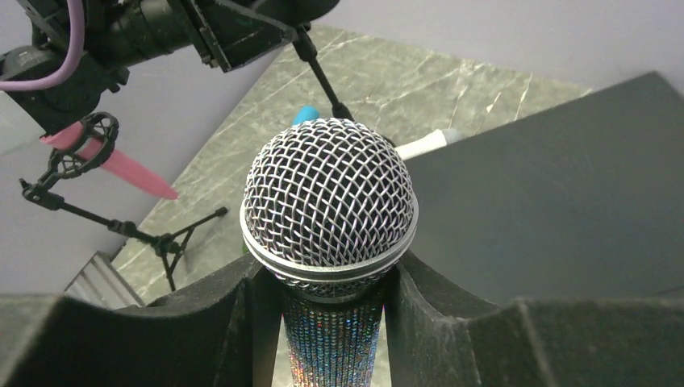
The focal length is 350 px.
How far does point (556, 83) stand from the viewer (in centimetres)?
57.8

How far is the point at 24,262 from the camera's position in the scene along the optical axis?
0.637 m

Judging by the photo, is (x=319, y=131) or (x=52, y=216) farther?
(x=52, y=216)

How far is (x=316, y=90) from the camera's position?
2.442 feet

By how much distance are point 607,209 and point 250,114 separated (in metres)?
0.670

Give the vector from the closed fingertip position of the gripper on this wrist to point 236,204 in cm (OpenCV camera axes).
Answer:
(-21.0, 0.5, 52.6)

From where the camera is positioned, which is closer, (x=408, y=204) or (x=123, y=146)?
(x=408, y=204)

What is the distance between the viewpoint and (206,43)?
0.344 metres

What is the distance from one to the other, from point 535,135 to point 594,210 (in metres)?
0.128

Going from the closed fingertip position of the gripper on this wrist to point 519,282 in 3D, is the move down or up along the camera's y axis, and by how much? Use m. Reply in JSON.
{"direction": "down", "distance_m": 0.089}

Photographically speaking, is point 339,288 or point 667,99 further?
point 667,99

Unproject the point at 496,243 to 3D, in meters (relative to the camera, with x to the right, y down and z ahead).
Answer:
(0.187, 0.066, 0.441)

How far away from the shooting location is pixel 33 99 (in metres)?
0.303

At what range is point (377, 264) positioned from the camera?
3.62 inches

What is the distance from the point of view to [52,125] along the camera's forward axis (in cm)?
32.1

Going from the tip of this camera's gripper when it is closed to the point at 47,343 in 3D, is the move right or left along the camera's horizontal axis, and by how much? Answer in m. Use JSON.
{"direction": "left", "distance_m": 0.021}

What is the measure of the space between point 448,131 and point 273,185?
0.505 meters

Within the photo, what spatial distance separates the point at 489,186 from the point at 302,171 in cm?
43.9

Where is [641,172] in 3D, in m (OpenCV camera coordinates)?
(0.361, -0.023, 0.425)

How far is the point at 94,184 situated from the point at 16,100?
0.434 metres

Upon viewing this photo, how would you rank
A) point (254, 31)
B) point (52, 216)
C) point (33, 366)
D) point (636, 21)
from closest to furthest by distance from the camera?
point (33, 366)
point (254, 31)
point (636, 21)
point (52, 216)

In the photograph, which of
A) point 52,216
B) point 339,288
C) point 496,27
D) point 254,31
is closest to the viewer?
point 339,288

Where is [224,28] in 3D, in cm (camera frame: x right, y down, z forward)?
(-12.1, -16.0, 34.1)

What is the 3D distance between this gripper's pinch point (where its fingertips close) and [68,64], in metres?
0.312

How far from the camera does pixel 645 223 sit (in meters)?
0.399

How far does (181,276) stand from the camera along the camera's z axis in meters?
0.640

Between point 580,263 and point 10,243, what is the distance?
2.903ft
